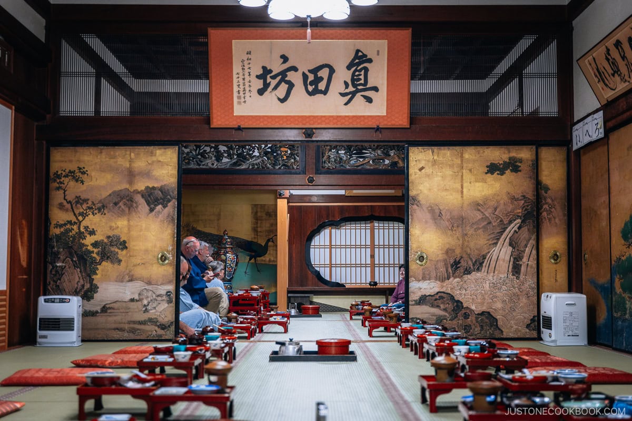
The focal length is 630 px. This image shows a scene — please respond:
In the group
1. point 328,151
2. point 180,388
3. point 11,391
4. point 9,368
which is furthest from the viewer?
point 328,151

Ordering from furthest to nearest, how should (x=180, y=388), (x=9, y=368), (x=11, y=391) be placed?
(x=9, y=368), (x=11, y=391), (x=180, y=388)

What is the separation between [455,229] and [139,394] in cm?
436

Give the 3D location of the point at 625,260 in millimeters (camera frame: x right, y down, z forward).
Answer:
(2714, 441, 5492)

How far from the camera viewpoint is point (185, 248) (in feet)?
25.7

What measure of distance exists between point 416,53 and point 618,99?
2200mm

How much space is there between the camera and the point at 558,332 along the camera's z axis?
19.6 feet

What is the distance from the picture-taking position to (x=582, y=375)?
3.00m

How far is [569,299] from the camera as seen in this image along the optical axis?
19.7 ft

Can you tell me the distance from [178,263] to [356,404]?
3588 millimetres

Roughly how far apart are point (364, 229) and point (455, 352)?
847 cm

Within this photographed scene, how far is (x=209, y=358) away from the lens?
5031mm

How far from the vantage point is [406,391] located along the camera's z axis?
11.9 ft

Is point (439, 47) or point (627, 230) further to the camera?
point (439, 47)

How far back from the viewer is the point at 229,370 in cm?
295

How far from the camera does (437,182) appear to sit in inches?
260

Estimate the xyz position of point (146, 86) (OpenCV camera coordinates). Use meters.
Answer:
(-1.83, -1.34, 6.74)

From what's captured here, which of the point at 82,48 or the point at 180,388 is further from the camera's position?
the point at 82,48

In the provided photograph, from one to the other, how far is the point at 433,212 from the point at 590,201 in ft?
5.13

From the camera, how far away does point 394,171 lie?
9.45 meters

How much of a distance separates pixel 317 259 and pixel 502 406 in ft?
32.0

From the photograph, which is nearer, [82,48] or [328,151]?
[82,48]

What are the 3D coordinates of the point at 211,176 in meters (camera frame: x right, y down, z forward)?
(-1.61, -0.53, 9.69)
